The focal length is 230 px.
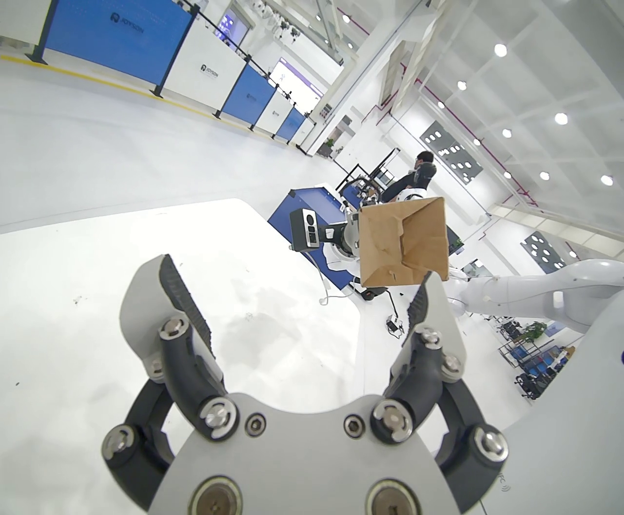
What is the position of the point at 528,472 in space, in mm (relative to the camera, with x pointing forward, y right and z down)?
(265, 298, 277)

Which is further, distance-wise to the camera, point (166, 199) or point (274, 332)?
point (166, 199)

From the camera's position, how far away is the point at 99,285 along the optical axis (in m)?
0.320

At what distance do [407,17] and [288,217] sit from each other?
17.489 feet

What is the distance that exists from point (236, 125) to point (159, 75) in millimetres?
2008

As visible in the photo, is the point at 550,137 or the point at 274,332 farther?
the point at 550,137

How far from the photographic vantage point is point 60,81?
1.754 m

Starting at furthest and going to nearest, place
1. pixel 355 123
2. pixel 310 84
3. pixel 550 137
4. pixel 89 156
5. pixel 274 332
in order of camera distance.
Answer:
1. pixel 355 123
2. pixel 310 84
3. pixel 550 137
4. pixel 89 156
5. pixel 274 332

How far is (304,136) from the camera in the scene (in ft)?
20.516

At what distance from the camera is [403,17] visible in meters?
3.804

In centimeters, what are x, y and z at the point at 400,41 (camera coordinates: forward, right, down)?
(406.4, 180.5, -413.5)

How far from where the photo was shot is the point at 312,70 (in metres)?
5.445

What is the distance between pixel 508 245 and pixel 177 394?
797.0 centimetres

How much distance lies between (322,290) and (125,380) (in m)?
0.572

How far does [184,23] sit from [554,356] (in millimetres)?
8776

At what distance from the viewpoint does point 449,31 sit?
379.7 centimetres

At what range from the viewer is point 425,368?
0.246 feet

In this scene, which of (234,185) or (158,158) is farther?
(234,185)

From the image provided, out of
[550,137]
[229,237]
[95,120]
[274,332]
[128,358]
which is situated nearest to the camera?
[128,358]

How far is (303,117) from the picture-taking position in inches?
235.91

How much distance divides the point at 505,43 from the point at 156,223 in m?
5.408

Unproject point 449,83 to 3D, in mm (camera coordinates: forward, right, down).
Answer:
(4998, 3321, -4095)

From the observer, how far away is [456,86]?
4.920 metres
